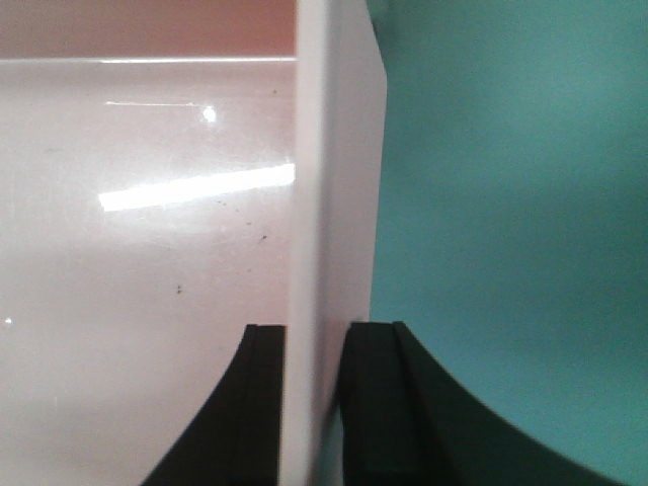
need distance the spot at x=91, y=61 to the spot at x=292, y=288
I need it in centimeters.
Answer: 16.1cm.
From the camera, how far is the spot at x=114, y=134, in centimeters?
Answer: 19.4cm.
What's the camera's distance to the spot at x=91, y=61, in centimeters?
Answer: 20.0cm.
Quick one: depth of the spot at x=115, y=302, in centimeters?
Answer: 19.4cm.
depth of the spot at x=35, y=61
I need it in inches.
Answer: 8.0in.
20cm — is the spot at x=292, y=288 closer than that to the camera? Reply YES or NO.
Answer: YES.
